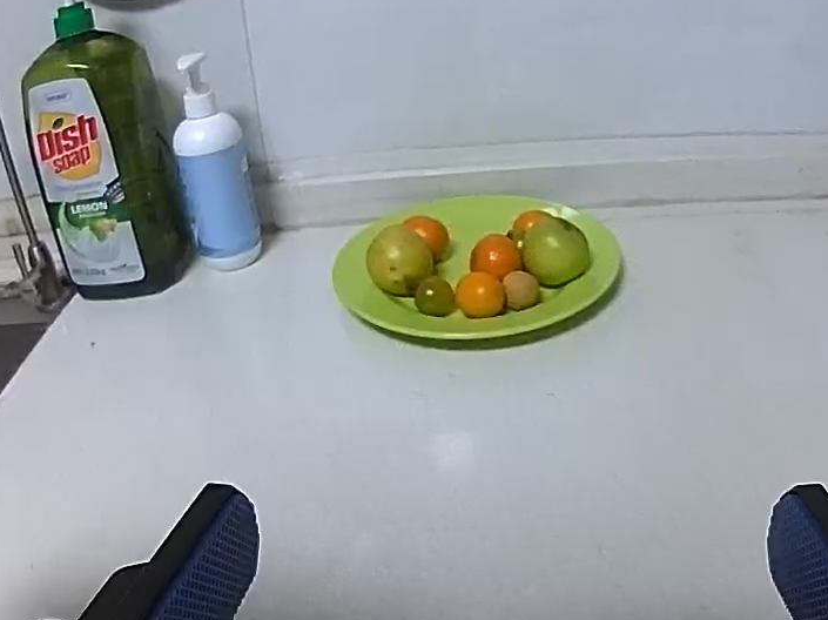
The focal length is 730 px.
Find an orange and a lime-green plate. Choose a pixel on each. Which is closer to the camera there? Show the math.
Orange: pixel (479, 290), depth ≈ 49.2 cm
Lime-green plate: pixel (499, 206), depth ≈ 63.5 cm
Depths: 49.2 < 63.5
Closer to the camera: orange
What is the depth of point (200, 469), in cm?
38.7
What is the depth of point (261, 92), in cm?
60.8
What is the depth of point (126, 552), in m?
0.328
